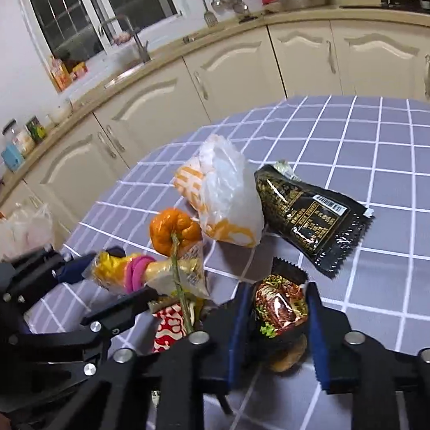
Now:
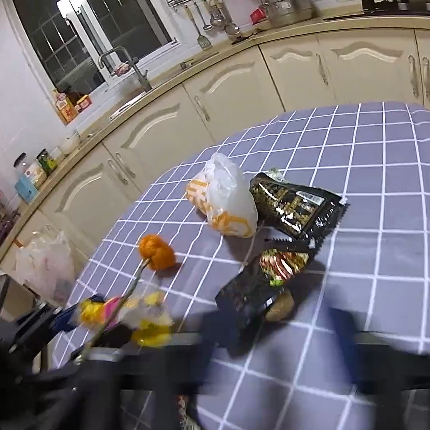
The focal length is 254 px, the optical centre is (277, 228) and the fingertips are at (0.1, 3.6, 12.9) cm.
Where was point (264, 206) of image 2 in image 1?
[272, 210]
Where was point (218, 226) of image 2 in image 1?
[214, 235]
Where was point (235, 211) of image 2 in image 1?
[237, 219]
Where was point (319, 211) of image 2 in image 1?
[340, 224]
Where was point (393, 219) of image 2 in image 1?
[424, 243]
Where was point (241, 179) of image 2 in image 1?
[247, 175]
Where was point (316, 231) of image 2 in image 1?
[336, 250]
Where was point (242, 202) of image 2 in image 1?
[247, 208]
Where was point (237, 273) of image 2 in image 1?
[232, 293]
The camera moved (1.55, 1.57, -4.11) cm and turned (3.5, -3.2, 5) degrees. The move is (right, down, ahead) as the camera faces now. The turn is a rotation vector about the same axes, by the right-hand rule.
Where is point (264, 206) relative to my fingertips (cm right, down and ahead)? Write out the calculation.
Match in image 1: (272, 210)
Lens distortion: small
Without the rotation = (272, 210) rotated by (-3.5, 3.2, -5) degrees = (285, 225)
Shift in x = 285 − 264 = 21 px
Pixels from centre = 285 − 277 = 8 px
Depth = (focal length × move right − pixels from centre × move ahead) / shift = (254 × 1.55 − 8 × (-4.11)) / 21 = (393.7 − (-32.88)) / 21 = 426.58 / 21 = 20.3 cm
Right of the camera = (x − centre x) × depth / focal length = (264 − 277) × 20.3 / 254 = -1.0 cm
Down from the camera = (y − centre y) × depth / focal length = (206 − 228) × 20.3 / 254 = -1.8 cm
Offset = (right, down, depth) − fingertips = (-1.0, -1.8, 20.3) − (0.1, 3.6, 12.9) = (-1.1, -5.4, 7.4) cm
Is that point where the fingertips would close? no
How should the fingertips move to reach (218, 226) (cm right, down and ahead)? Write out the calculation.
Match in image 1: (214, 235)
Lens distortion: small
Without the rotation = (214, 235) rotated by (-3.5, 3.2, -5) degrees = (230, 255)
Shift in y = 255 − 226 = 29 px
Pixels from centre = 255 − 228 = 27 px
Depth = (focal length × move down − pixels from centre × move ahead) / shift = (254 × 1.57 − 27 × (-4.11)) / 29 = (398.78 − (-110.97)) / 29 = 509.75 / 29 = 17.6 cm
Right of the camera = (x − centre x) × depth / focal length = (218 − 277) × 17.6 / 254 = -4.1 cm
Down from the camera = (y − centre y) × depth / focal length = (226 − 228) × 17.6 / 254 = -0.1 cm
Offset = (right, down, depth) − fingertips = (-4.1, -0.1, 17.6) − (0.1, 3.6, 12.9) = (-4.2, -3.7, 4.7) cm
Is that point where the fingertips would close? no
